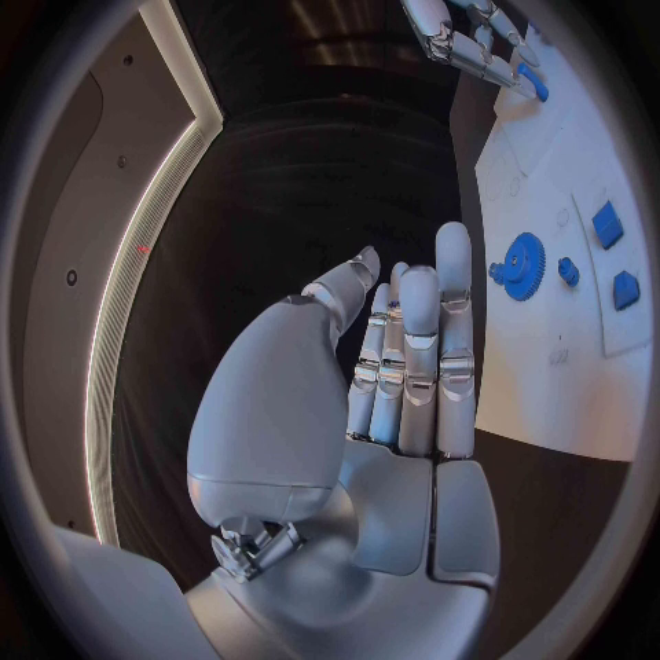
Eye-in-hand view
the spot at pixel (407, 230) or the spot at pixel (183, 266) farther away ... the spot at pixel (183, 266)
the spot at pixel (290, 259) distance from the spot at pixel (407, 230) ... 448 mm
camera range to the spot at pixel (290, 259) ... 693 mm
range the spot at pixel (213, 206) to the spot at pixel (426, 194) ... 1084 mm
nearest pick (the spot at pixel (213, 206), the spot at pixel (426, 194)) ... the spot at pixel (426, 194)
